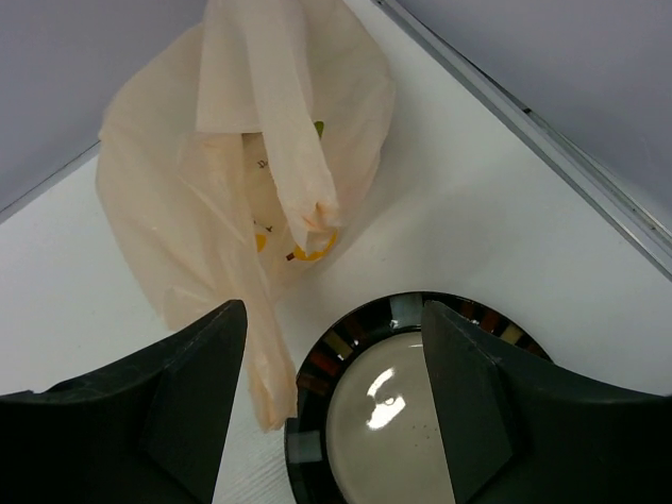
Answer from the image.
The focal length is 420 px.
depth to the bag at pixel x=187, y=208: 29.7 cm
distant one of point x=284, y=249, point x=17, y=285: Point x=17, y=285
point x=190, y=380 depth value: 9.5 cm
